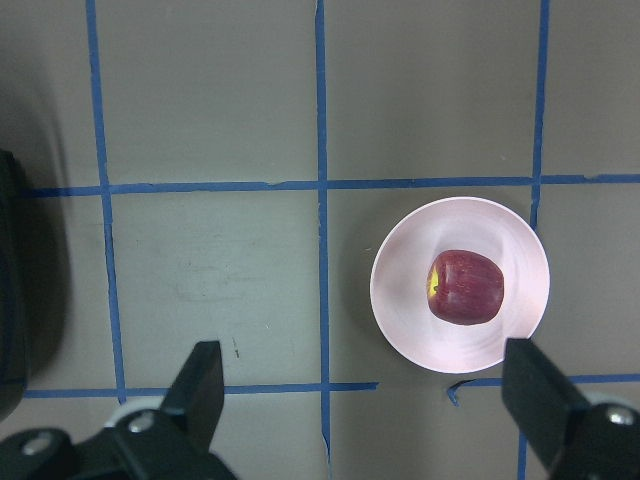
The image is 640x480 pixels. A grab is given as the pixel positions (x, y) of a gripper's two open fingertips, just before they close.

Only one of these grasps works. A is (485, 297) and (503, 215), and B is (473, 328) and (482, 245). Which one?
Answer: B

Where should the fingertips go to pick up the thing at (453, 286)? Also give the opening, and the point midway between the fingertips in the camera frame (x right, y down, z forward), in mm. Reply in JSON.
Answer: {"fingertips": [[423, 282], [505, 292]], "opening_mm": 89, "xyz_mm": [143, 52, 490]}

